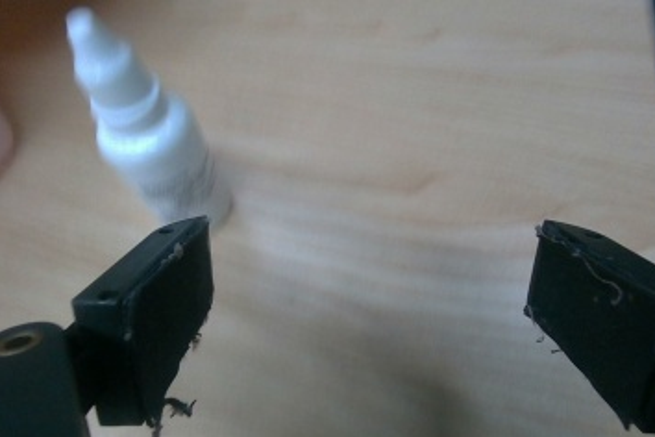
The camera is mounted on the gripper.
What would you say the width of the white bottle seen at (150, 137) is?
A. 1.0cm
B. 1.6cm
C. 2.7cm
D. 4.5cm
C.
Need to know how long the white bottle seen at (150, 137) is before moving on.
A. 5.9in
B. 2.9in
B.
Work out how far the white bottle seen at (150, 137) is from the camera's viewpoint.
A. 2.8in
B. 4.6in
B.
